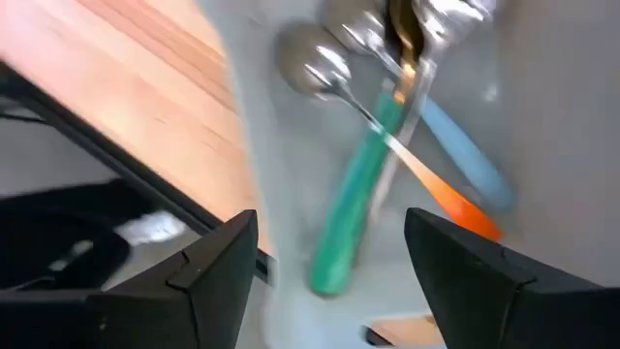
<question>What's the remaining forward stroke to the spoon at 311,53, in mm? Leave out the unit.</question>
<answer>77</answer>
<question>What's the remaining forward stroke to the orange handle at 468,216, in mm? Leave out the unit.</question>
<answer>61</answer>
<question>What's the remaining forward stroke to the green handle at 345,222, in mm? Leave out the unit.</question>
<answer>66</answer>
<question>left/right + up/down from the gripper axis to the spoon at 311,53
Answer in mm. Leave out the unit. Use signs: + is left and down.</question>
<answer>(9, -56)</answer>
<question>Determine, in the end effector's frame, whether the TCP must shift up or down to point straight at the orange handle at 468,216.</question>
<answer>down</answer>
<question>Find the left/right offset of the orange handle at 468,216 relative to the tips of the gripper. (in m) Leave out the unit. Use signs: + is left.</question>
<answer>-0.079</answer>
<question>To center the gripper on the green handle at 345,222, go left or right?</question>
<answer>right</answer>
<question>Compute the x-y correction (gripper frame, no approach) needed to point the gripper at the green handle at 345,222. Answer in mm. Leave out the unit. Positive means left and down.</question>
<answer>(-11, 36)</answer>
